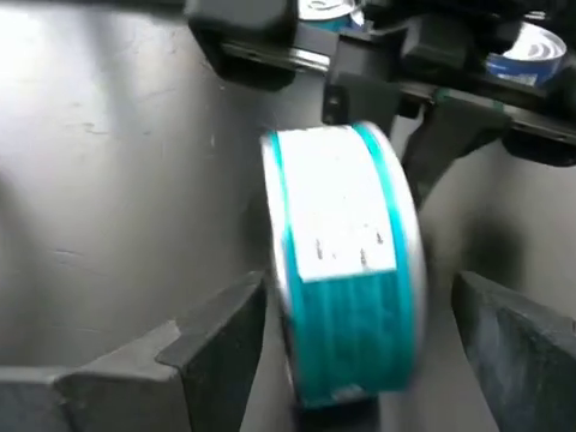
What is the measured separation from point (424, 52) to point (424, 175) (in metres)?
0.046

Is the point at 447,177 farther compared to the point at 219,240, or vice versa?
the point at 447,177

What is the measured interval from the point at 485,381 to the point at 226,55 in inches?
6.23

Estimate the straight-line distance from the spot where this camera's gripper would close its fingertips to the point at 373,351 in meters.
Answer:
0.018

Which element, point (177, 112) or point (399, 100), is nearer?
point (399, 100)

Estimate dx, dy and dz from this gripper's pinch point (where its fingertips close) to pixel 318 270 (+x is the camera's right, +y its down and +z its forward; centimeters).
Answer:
(-1.3, -0.7, -1.3)

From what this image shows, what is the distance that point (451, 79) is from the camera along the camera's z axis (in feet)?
0.472

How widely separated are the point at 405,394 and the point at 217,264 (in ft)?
0.316

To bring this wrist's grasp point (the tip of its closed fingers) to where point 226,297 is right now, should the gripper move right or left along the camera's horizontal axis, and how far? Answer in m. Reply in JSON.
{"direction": "left", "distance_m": 0.035}

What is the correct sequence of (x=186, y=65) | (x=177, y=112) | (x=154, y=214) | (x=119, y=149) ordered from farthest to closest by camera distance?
(x=186, y=65)
(x=177, y=112)
(x=119, y=149)
(x=154, y=214)

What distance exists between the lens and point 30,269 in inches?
7.19

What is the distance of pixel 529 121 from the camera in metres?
0.152

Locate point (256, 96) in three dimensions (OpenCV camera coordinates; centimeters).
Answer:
(-2.2, -8.7, 28.9)

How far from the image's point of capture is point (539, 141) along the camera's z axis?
18.0 cm

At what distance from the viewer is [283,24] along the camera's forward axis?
0.470 feet

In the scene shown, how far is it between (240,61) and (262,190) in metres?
0.067

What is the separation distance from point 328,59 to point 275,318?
0.111 m

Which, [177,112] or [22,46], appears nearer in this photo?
[177,112]

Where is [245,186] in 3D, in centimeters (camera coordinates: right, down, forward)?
(-2.3, -1.6, 21.9)

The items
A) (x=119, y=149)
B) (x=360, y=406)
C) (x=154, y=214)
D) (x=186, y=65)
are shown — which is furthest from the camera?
(x=186, y=65)

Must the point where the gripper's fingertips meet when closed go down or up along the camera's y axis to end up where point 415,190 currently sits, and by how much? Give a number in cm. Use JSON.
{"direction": "up", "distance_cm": 3.1}

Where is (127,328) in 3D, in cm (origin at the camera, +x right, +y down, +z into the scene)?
(-6.3, 4.5, 16.0)

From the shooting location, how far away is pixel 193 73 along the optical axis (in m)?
0.314

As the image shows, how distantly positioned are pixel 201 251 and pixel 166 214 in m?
0.033

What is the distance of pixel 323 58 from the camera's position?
163 mm

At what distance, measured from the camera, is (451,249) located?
18.5 centimetres

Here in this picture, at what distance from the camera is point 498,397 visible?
0.079m
